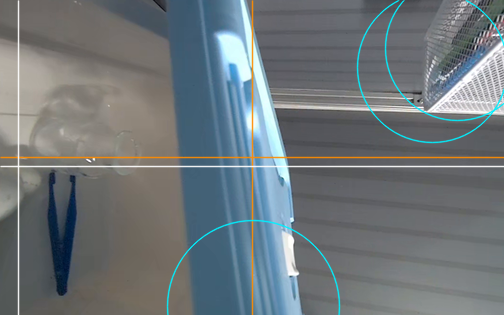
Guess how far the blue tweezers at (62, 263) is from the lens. 31.4 cm
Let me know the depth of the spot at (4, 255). 26.8 cm
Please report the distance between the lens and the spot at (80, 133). 28.3 cm
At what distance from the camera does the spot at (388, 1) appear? 39.1 cm
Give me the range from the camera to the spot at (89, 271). 35.4 cm
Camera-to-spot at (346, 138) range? 77.8 cm
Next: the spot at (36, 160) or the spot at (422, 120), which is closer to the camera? the spot at (36, 160)
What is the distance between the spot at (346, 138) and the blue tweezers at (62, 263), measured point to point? 63.7 cm
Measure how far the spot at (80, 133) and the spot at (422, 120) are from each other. 70.8 cm
